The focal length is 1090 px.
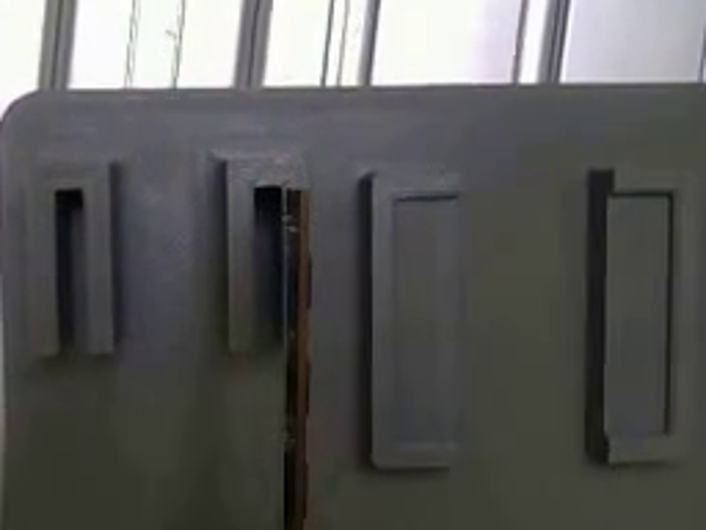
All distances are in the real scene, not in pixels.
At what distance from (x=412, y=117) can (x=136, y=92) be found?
0.179 ft

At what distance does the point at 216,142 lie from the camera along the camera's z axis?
0.695ft

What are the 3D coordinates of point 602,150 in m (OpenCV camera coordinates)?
(0.049, -0.023, 0.227)

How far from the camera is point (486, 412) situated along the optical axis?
8.93 inches

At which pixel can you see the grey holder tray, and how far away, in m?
[125, 495], 0.214 m

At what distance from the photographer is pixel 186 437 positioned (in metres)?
0.215

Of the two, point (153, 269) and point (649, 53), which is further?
point (649, 53)

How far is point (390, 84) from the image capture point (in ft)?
0.735

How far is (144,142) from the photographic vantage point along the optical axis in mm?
209

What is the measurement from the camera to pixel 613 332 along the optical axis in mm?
224

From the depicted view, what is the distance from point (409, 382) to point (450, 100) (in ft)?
0.185

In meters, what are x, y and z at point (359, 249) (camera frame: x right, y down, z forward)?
(0.001, -0.003, 0.216)

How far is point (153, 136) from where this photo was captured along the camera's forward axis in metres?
0.209

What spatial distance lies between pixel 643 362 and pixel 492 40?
72mm

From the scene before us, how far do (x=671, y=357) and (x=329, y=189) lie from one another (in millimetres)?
75

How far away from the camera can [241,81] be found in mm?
221

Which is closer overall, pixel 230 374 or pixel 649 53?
pixel 230 374
